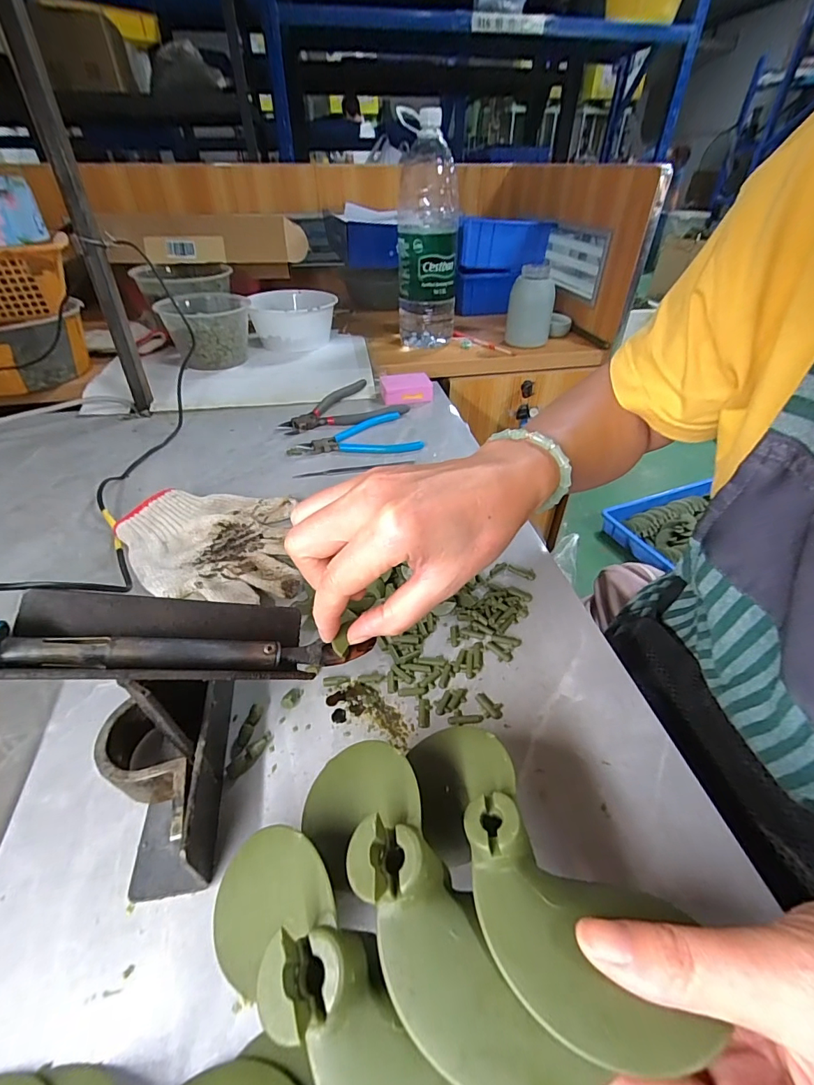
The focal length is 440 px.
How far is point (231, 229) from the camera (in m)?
0.81
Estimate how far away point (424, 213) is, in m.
0.71
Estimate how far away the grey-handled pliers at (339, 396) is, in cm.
63.1
